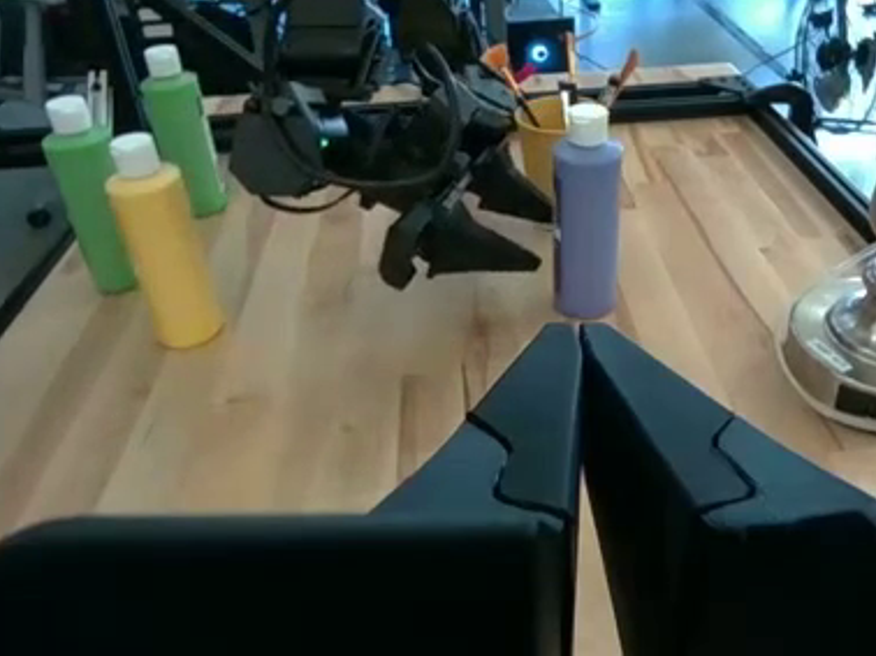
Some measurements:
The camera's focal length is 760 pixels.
- As a diptych made by cutting this image in two, which panel omits the green bottle at pixel (170, 86), right or left?
- right
- To pass between the green bottle at pixel (170, 86) and the blue bottle at pixel (587, 154) without going around either, which side of the blue bottle at pixel (587, 154) should the fingers skim past, left or right?
- left
- After rotating the image 180 degrees, does the yellow paint bottle at pixel (144, 188) appear to the left of the blue bottle at pixel (587, 154)?
- no
- Ranked by vertical place in the image, with rank 1 nearest the top edge, which of the yellow paint bottle at pixel (144, 188) or the green bottle at pixel (170, 86) has the higher-numbered rank?
- the yellow paint bottle
